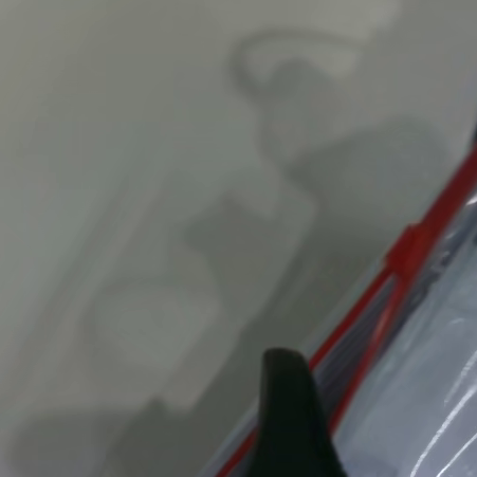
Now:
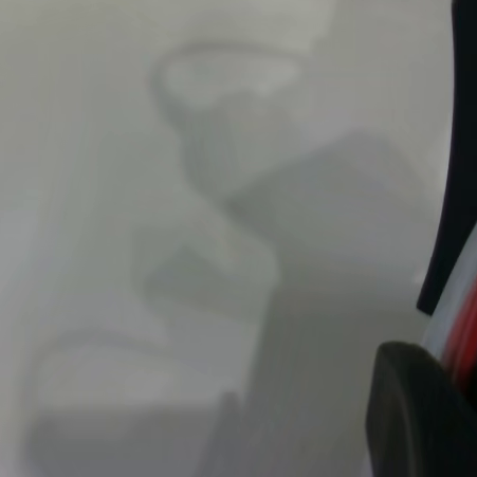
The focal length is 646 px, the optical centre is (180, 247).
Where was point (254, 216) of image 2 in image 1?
[306, 157]
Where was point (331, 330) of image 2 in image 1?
[362, 259]
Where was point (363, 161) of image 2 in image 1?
[405, 123]
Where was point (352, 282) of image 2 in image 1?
[385, 222]
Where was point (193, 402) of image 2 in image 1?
[238, 301]
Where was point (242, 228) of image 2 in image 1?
[295, 166]
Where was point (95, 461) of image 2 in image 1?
[152, 337]
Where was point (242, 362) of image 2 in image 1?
[283, 274]
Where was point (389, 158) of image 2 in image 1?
[428, 124]
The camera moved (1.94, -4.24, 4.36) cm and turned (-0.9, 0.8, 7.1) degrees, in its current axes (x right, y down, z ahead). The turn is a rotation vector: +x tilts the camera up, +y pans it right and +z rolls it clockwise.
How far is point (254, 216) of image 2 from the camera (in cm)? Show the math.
Same point in image 1: (306, 157)
Lens distortion: small
Corrected for the turn = (306, 157) rotated by (0.9, -0.8, -7.1) degrees = (284, 133)
Shift in y = 133 - 216 = -83 px
Pixels from centre = 133 - 247 = -114 px
Depth = (focal length × move down - pixels from centre × move ahead) / shift = (646 × (-4.24) - (-114) × 4.36) / (-83) = (-2739.04 - (-497.04)) / (-83) = -2242 / (-83) = 27.0 cm
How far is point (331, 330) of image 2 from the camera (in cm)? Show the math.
Same point in image 1: (362, 259)
Lens distortion: small
Corrected for the turn = (362, 259) rotated by (0.9, -0.8, -7.1) degrees = (352, 227)
Shift in y = 227 - 330 = -103 px
Pixels from centre = 227 - 247 = -20 px
Depth = (focal length × move down - pixels from centre × move ahead) / shift = (646 × (-4.24) - (-20) × 4.36) / (-103) = (-2739.04 - (-87.2)) / (-103) = -2651.84 / (-103) = 25.7 cm
